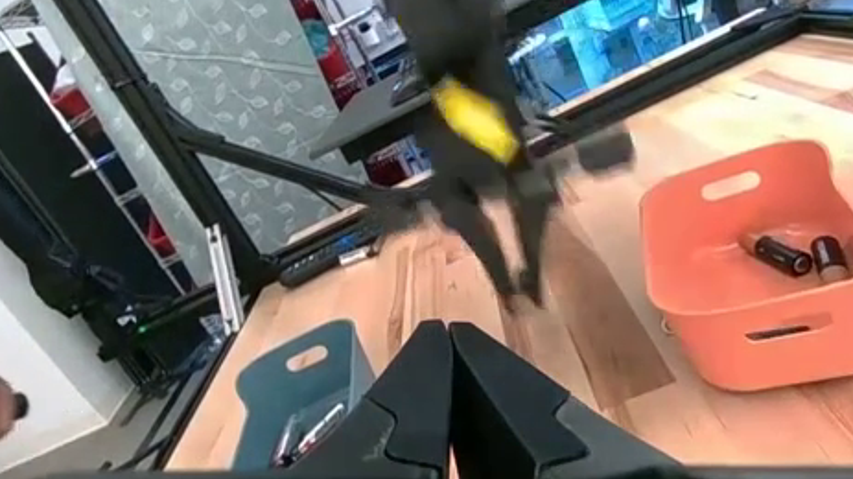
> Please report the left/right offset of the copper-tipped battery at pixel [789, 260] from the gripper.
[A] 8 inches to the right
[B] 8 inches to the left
[A] 8 inches to the right
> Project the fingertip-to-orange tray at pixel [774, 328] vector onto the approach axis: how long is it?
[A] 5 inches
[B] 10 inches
[A] 5 inches
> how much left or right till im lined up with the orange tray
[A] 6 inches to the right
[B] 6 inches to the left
[A] 6 inches to the right
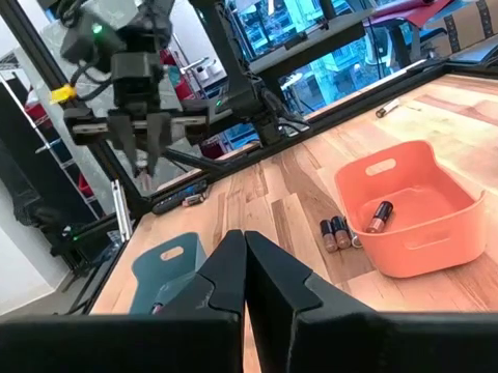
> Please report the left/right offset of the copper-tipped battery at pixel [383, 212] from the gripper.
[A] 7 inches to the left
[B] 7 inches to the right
[B] 7 inches to the right
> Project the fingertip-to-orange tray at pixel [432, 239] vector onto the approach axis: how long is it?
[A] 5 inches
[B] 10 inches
[A] 5 inches
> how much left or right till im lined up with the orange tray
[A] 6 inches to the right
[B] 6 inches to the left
[A] 6 inches to the right
